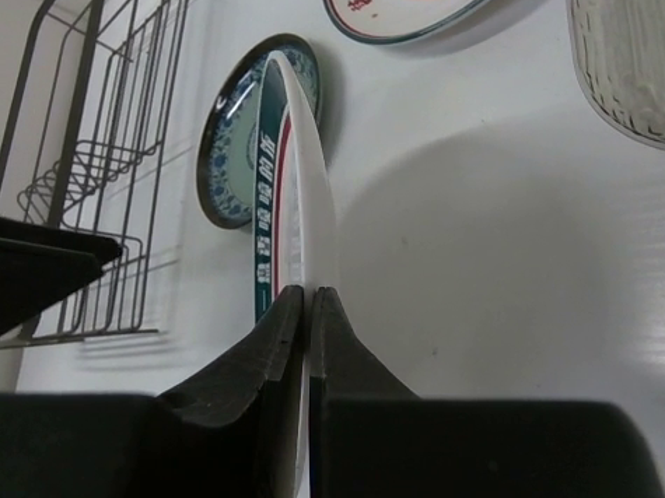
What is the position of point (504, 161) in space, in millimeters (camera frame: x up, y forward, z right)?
(41, 258, 81)

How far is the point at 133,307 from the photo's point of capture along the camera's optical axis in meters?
0.524

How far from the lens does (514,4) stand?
273 millimetres

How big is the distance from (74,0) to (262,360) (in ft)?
3.145

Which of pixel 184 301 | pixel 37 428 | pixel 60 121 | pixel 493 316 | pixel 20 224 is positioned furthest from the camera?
pixel 60 121

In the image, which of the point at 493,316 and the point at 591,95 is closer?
the point at 591,95

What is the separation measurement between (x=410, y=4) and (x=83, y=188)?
19.41 inches

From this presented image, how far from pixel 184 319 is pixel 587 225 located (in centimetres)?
32.8

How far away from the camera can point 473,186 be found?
10.56 inches

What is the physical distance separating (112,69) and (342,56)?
50.5cm

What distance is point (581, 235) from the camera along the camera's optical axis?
8.82 inches

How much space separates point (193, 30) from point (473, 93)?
39.8 cm

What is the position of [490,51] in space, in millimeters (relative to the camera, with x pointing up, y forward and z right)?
(102, 278, 81)

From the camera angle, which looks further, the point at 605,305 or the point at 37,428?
the point at 605,305

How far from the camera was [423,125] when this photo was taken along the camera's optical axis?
0.989ft

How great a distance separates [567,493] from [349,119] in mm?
334

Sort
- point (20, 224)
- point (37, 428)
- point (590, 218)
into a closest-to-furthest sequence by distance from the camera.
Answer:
point (37, 428), point (590, 218), point (20, 224)

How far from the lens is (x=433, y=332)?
0.879 feet

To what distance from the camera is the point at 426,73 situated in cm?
30.8

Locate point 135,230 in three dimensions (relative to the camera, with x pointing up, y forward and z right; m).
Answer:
(0.020, 0.568, -0.205)

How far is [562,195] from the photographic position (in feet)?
0.767

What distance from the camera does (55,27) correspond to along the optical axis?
2.868 feet
